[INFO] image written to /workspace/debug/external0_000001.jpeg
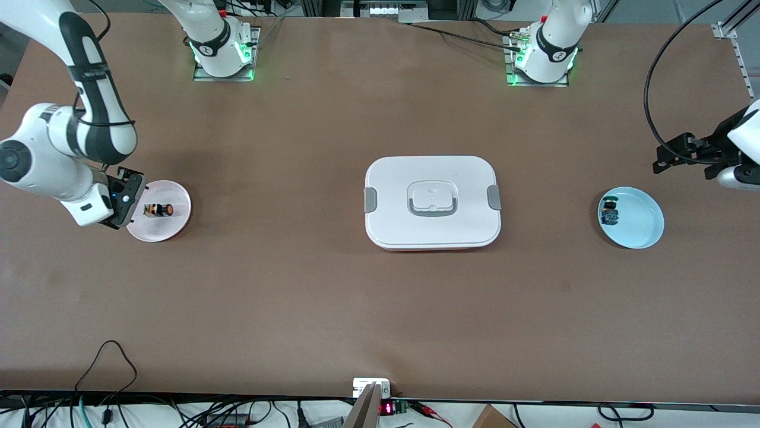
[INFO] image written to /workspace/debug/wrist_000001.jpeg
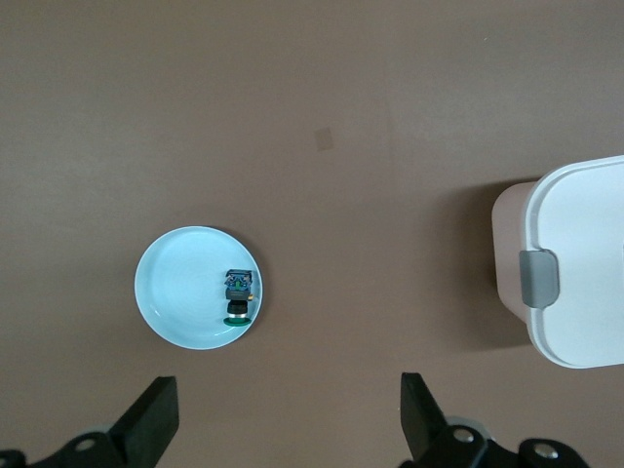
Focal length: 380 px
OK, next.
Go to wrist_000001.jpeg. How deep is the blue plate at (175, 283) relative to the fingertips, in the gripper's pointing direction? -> Close to 39.3 cm.
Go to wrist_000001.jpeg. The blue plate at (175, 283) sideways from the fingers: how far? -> 19.7 cm left, more or less.
